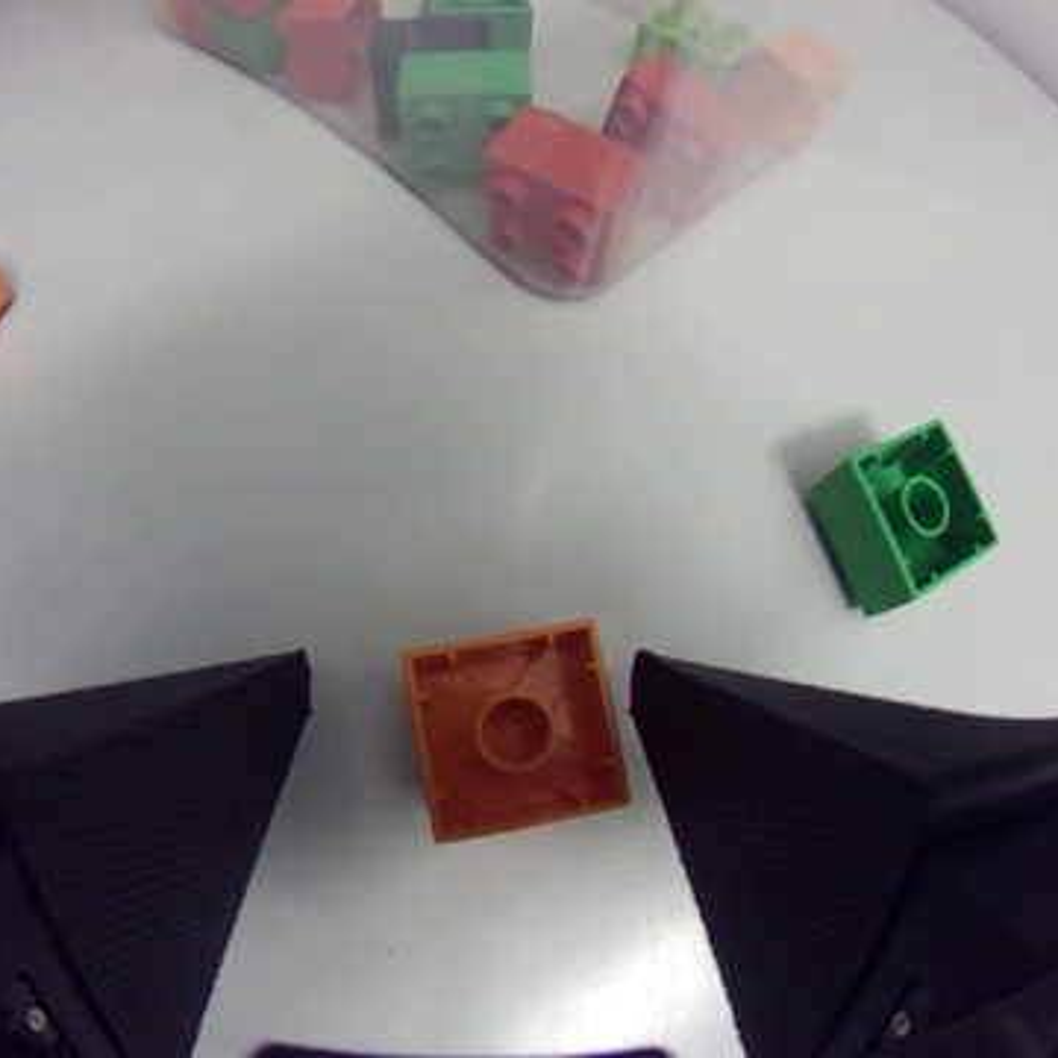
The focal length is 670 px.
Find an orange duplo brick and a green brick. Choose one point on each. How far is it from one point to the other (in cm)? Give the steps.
Orange duplo brick: at (509, 692), depth ≈ 10.3 cm
Green brick: at (894, 504), depth ≈ 11.9 cm
Offset in the image plane ≈ 8.6 cm
Depth offset = 11.9 − 10.3 = 1.6 cm
Total distance = √(offset in the image plane² + depth offset²) = √(8.6² + 1.6²) = 8.7 cm
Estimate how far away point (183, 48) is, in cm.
19.7
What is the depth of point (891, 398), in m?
0.149
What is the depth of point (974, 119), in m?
0.208
